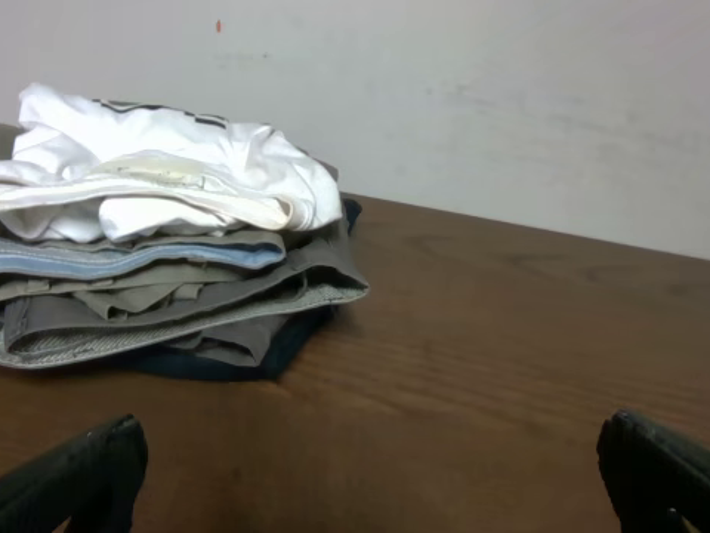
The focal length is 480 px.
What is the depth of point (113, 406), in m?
0.28
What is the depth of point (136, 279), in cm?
27.3
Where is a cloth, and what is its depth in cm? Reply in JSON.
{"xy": [123, 172], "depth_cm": 30.7}
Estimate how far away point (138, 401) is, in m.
0.29
